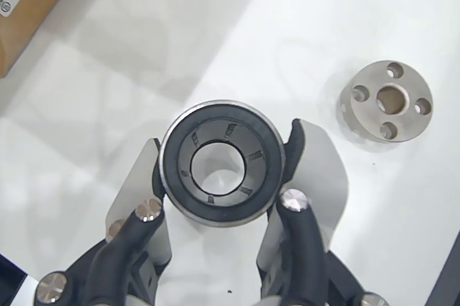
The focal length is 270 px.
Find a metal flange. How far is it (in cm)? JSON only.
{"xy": [386, 100], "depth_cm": 17.4}
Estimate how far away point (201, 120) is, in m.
0.109
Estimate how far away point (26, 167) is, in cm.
20.1
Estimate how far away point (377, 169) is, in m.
0.187
